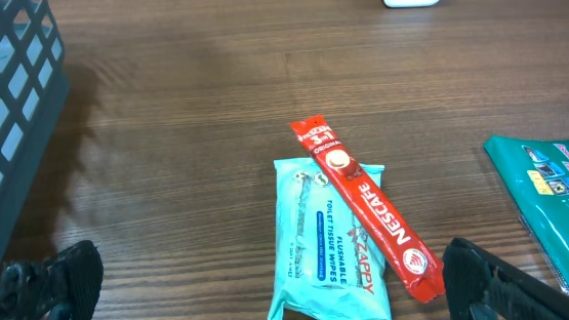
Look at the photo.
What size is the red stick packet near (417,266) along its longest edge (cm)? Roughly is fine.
About 15 cm.
